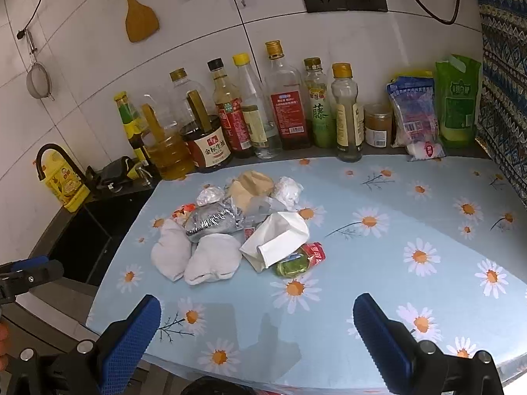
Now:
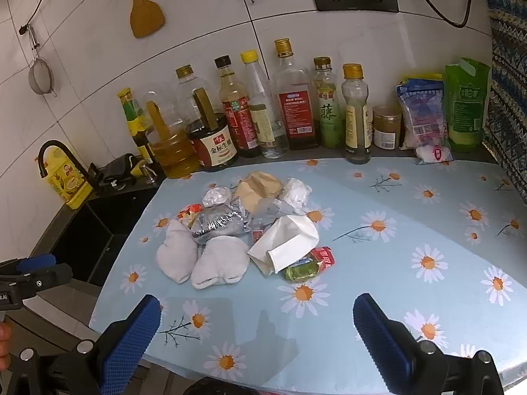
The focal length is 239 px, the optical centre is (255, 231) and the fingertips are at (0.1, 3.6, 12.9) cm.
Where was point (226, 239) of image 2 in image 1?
[218, 237]
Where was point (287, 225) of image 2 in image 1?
[277, 222]
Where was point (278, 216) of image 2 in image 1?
[269, 213]
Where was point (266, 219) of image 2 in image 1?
[259, 217]
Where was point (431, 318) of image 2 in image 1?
[424, 311]
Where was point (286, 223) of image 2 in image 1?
[277, 220]
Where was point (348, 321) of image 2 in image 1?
[341, 318]
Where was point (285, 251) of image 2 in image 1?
[275, 247]
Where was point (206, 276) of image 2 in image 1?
[199, 272]
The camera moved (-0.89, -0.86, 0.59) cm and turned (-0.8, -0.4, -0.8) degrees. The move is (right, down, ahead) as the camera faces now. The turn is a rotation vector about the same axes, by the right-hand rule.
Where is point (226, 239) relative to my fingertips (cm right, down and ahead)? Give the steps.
Match in image 1: (218, 237)
Lens distortion: small
Corrected for the turn = (218, 237) rotated by (0.8, 0.4, 0.8) degrees = (220, 233)
Disparity in x = 220 - 226 = -6 px, too small to triangulate
Depth ≈ 34.0 cm
Right of the camera = (x - centre x) × depth / focal length = (226 - 255) × 34.0 / 239 = -4.1 cm
Down from the camera = (y - centre y) × depth / focal length = (239 - 231) × 34.0 / 239 = 1.1 cm
From the fingertips = (right, down, depth) - fingertips = (-4.1, 1.1, 34.0) - (0.1, 3.6, 12.9) = (-4.2, -2.5, 21.1) cm
If I closed now, would that point be between the fingertips? no
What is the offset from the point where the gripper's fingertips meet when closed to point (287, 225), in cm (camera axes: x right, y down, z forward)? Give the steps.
Match in image 1: (277, 222)
Lens distortion: small
Corrected for the turn = (277, 222) rotated by (0.8, 0.4, 0.8) degrees = (279, 219)
Disparity in x = 279 - 287 = -8 px, too small to triangulate
Depth ≈ 31.7 cm
Right of the camera = (x - centre x) × depth / focal length = (287 - 255) × 31.7 / 239 = 4.2 cm
Down from the camera = (y - centre y) × depth / focal length = (225 - 231) × 31.7 / 239 = -0.8 cm
From the fingertips = (right, down, depth) - fingertips = (4.2, -0.8, 31.7) - (0.1, 3.6, 12.9) = (4.1, -4.4, 18.8) cm
If I closed now, would that point be between the fingertips? no
